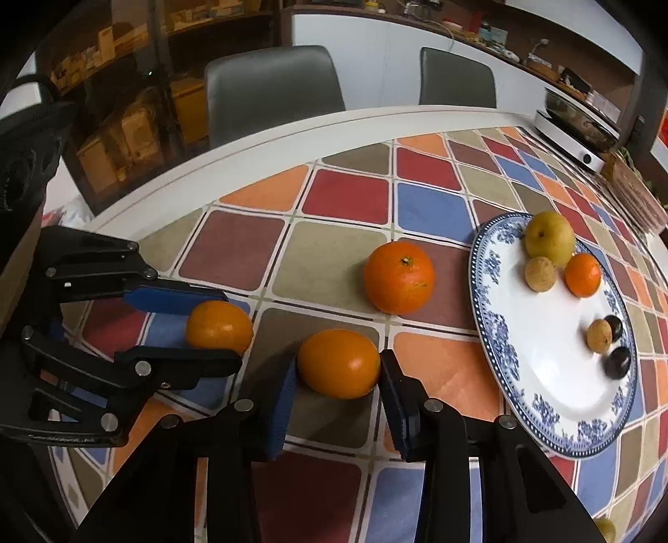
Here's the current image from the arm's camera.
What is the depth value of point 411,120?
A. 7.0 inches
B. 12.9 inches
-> B
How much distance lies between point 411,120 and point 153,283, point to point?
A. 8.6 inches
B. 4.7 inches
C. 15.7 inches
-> C
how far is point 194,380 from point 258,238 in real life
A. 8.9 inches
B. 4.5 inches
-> B
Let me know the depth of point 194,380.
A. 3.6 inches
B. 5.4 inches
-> A
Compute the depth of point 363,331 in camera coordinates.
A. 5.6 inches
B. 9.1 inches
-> A
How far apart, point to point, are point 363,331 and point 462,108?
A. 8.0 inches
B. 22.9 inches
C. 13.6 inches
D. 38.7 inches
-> B
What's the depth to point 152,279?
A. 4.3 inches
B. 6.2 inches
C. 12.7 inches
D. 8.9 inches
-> A
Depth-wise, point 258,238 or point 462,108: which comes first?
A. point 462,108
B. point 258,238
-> B
